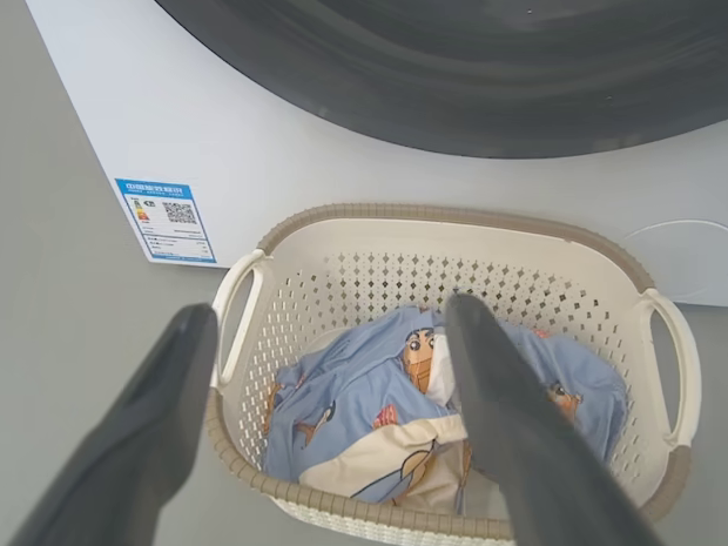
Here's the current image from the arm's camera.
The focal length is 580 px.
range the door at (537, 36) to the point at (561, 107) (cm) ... 4.3
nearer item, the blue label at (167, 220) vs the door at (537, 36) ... door
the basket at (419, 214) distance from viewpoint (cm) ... 44.6
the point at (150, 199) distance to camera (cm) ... 48.3
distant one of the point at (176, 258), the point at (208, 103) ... point at (176, 258)
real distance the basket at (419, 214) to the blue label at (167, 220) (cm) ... 22.2
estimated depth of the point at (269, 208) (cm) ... 47.3
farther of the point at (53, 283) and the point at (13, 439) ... point at (53, 283)
